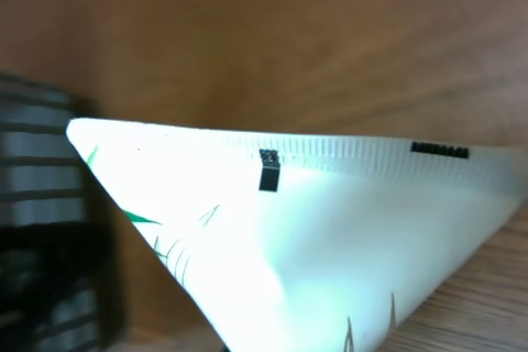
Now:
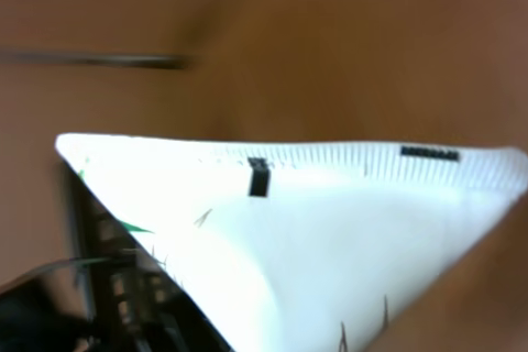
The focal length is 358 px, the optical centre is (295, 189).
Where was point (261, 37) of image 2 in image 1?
out of view
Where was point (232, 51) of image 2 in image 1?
out of view
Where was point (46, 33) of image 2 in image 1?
out of view
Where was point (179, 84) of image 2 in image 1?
out of view
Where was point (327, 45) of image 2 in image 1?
out of view
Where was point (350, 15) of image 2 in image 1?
out of view
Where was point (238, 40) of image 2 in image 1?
out of view
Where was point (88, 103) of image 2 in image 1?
out of view
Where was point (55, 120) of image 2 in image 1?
out of view
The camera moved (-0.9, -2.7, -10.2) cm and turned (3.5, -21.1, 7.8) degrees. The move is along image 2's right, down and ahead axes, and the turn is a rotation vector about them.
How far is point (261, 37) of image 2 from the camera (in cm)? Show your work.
In image 1: out of view, so can't triangulate
Estimated depth ≈ 56.3 cm
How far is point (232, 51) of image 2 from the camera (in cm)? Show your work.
In image 1: out of view, so can't triangulate
Estimated depth ≈ 65.5 cm
